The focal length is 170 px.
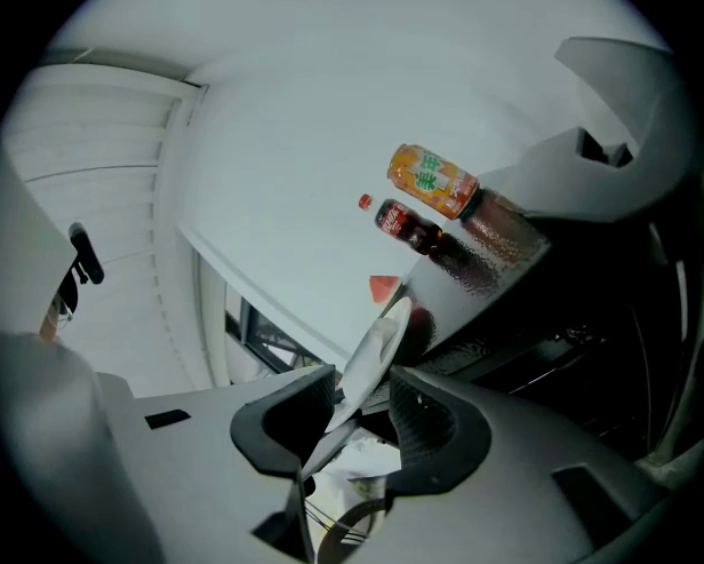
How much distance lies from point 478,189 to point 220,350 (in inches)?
95.60

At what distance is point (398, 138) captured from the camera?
38.3 centimetres

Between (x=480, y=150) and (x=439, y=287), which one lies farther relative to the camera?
(x=480, y=150)

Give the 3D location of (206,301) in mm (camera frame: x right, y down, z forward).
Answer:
(-1429, 184, 1411)

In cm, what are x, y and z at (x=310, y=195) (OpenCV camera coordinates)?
(-13.9, -28.8, 53.3)

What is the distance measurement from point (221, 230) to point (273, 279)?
16.35 inches

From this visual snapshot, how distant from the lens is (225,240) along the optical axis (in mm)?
747

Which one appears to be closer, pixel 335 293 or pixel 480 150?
pixel 480 150

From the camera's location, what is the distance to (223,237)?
74.8 cm

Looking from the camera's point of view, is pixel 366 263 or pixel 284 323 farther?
pixel 284 323

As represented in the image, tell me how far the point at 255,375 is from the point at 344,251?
1.84m

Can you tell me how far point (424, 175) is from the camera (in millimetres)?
177

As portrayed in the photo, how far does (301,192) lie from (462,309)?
0.60 m

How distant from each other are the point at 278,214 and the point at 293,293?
312mm

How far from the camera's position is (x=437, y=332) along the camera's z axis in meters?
0.10

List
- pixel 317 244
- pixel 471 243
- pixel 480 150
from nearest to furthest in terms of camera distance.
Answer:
pixel 471 243
pixel 480 150
pixel 317 244

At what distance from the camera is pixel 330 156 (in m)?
0.46

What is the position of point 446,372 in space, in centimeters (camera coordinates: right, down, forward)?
(5.8, 5.5, 9.0)

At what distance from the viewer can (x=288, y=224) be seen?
1.954 ft

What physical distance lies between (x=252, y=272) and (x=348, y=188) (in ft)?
1.87

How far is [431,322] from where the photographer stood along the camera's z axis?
0.11 metres

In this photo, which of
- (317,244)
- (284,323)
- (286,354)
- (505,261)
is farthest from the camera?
(286,354)

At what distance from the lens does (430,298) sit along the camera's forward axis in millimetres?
146
